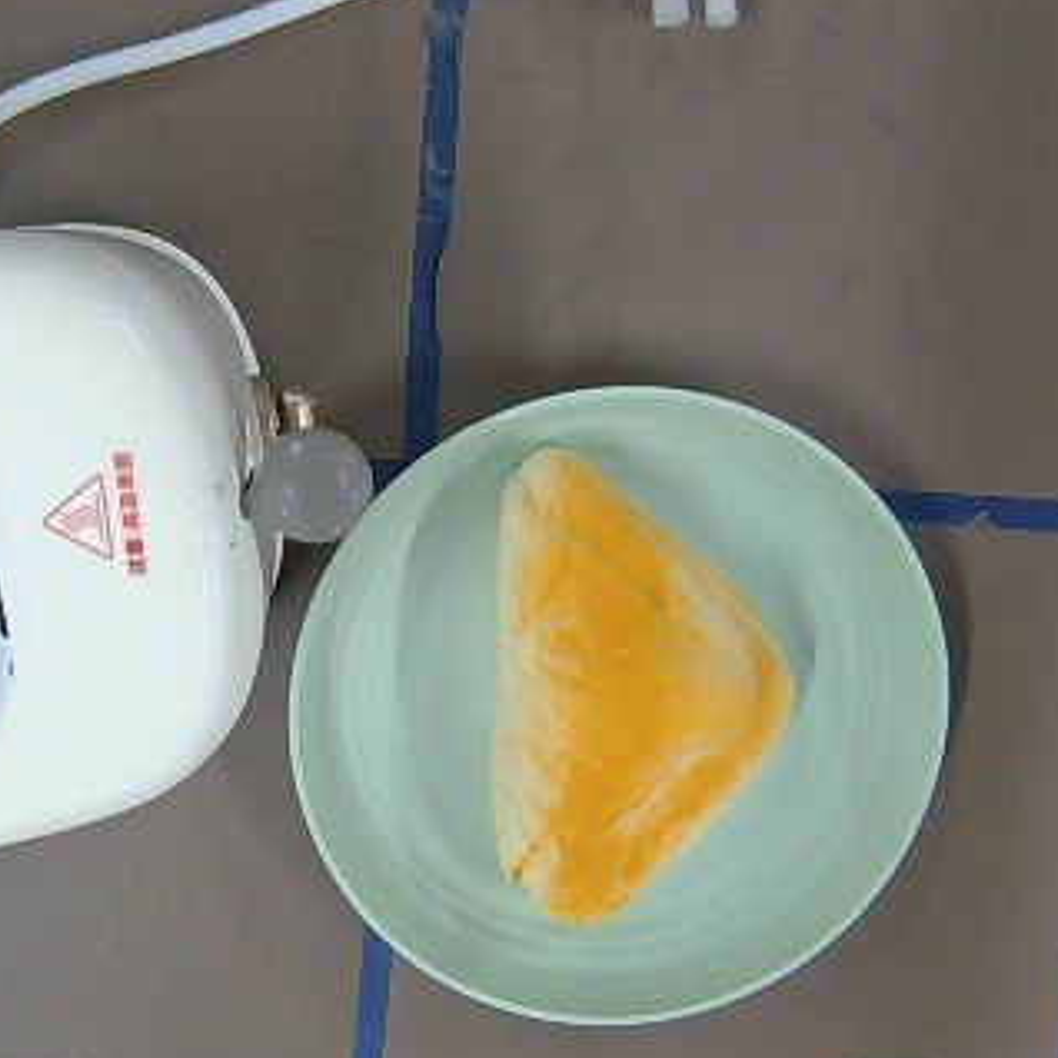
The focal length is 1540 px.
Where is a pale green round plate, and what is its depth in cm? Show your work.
Position in the image: (397, 650)
Opposite edges: (291, 705), (946, 705)
Size in the image = 946 - 291 = 655 px
Actual size ~ 19.9 cm
Depth = focal length * actual size / size in the image = 1540 * 19.9 / 655 = 46.8 cm
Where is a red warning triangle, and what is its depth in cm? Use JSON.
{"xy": [81, 520], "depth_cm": 30.9}
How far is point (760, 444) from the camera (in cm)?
45.6
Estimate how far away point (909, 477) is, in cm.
47.6
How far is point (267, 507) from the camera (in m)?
0.325
